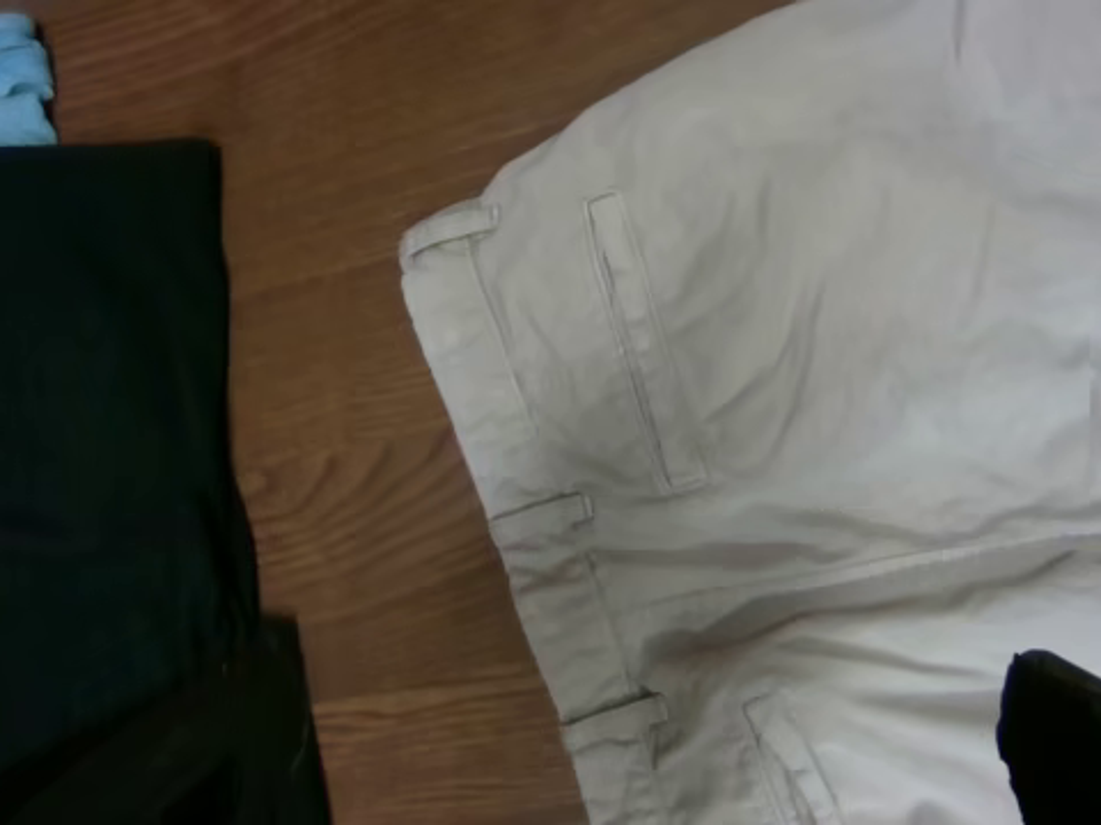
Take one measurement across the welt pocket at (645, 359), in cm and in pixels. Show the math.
True size ≈ 14.7 cm
Opposite edges: (598, 198), (683, 488)
Apparent size = √((683 - 598)² + (488 - 198)²) = 302 px
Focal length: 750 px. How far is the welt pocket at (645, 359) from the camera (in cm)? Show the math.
Depth = focal length · true size / apparent size = 750 · 14.7 / 302 = 36.5 cm
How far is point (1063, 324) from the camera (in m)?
0.341
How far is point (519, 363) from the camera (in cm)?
36.7
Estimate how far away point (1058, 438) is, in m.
0.341
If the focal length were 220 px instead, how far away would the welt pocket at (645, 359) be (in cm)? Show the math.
Depth = focal length · true size / apparent size = 220 · 14.7 / 302 = 10.7 cm
